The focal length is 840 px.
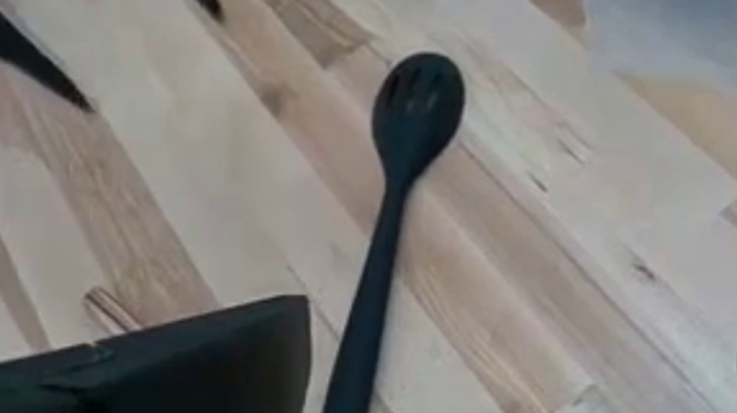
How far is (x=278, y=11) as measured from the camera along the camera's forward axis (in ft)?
1.903

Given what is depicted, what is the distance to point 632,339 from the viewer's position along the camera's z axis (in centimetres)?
40.5

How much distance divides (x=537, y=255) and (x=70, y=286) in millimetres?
274

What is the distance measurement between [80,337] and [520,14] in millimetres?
328

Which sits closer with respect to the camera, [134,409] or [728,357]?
[134,409]

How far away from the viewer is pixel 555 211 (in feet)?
1.478

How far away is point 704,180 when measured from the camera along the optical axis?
1.434ft

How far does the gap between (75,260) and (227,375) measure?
1.517ft

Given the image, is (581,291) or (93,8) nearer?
(581,291)

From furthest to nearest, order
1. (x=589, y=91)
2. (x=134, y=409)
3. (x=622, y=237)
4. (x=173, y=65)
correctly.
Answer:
(x=173, y=65)
(x=589, y=91)
(x=622, y=237)
(x=134, y=409)

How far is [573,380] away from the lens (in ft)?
1.321

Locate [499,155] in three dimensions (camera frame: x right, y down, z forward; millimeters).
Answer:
(77, -30, 478)

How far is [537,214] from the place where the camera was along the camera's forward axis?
452 millimetres

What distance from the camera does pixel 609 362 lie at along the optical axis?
40.2 centimetres

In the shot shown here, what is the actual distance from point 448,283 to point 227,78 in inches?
8.54

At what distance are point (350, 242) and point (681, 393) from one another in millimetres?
195

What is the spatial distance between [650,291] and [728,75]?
13.7 centimetres

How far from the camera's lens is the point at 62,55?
2.002 feet

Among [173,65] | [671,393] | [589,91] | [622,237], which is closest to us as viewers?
[671,393]

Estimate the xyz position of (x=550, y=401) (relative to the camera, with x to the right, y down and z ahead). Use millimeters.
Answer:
(90, 95, 401)

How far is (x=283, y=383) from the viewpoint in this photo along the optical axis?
0.097 metres

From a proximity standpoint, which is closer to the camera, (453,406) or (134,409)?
(134,409)

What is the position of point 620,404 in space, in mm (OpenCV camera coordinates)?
(122, 95, 391)
